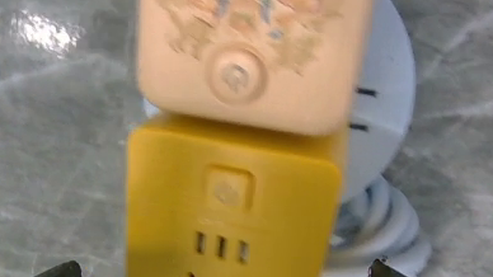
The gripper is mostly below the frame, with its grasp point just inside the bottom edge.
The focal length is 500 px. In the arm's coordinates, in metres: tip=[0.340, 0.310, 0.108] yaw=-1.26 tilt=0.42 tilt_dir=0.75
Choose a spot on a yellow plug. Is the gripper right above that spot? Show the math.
Yellow plug: at (231, 203)
Where the gripper would land: (222, 275)
Gap right in the picture ≈ 0.004 m
Gap up in the picture ≈ 0.025 m
Picture right, in the arm's axes = (cos(yaw), sin(yaw)) = (cos(-1.26), sin(-1.26)) = (0.306, -0.952)
Picture up, in the arm's axes = (-sin(yaw), cos(yaw)) = (0.952, 0.306)
Move = gap right · picture right + gap up · picture up = 0.004 · (0.306, -0.952) + 0.025 · (0.952, 0.306) = (0.025, 0.004) m
Goal = tip + move = (0.340, 0.310) + (0.025, 0.004) = (0.365, 0.314) m
Distance to move = √(0.025² + 0.004²) = 0.025 m
Lined up (within 0.02 m)? 0.025 ≥ 0.02, so no
